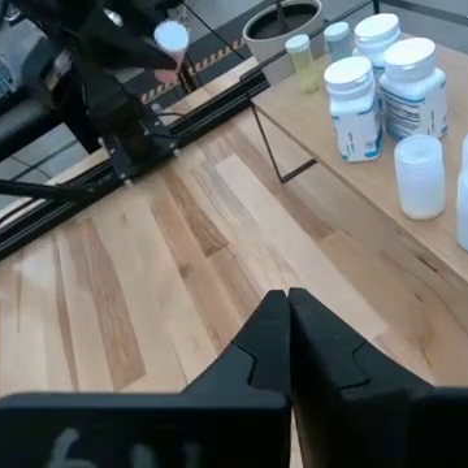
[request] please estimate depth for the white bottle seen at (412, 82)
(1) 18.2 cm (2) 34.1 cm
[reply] (2)
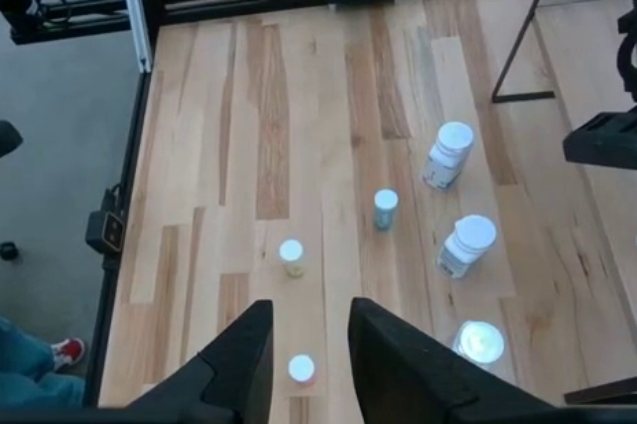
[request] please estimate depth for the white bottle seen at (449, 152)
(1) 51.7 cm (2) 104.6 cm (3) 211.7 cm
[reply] (1)
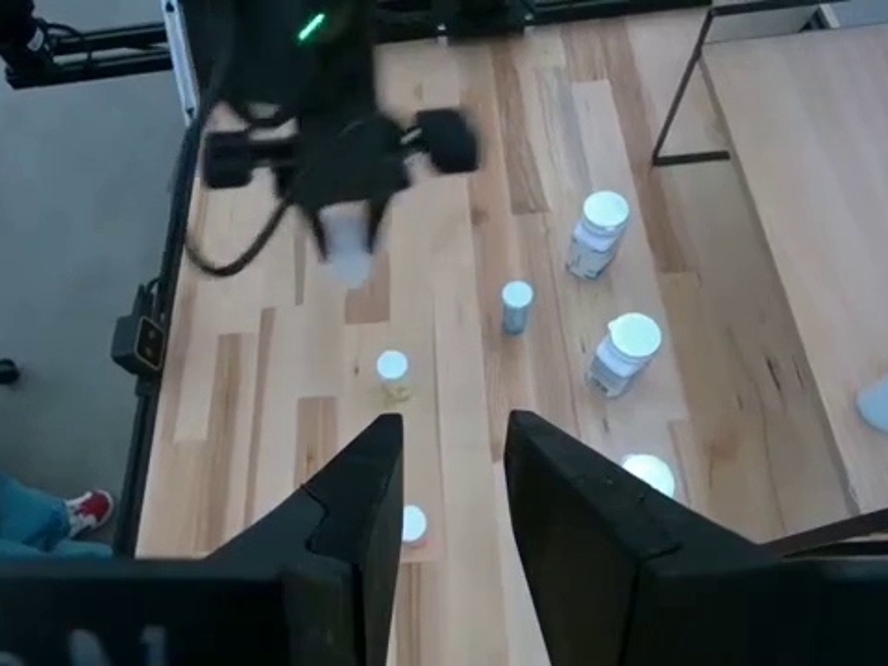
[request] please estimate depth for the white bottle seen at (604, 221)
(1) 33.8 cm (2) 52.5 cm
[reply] (2)
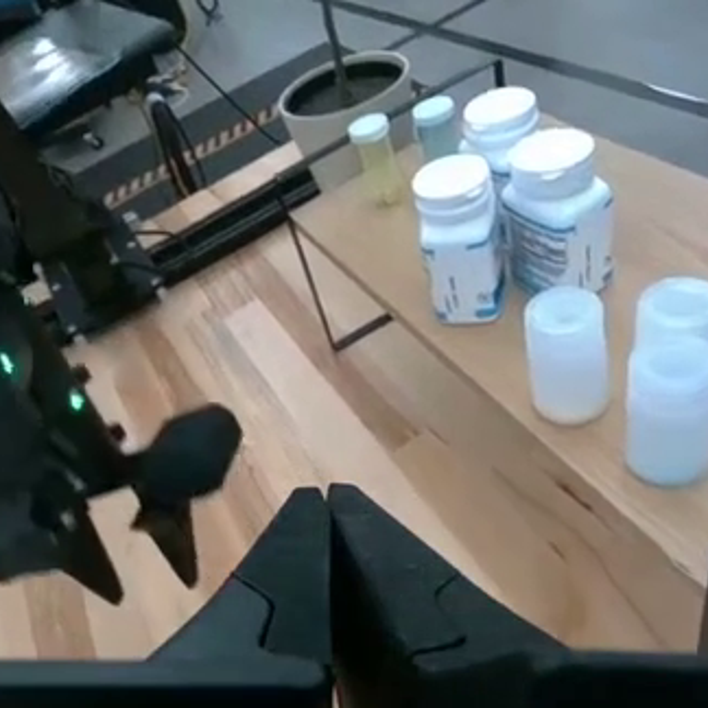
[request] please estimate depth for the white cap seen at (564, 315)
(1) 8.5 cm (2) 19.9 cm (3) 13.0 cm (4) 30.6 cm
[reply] (4)
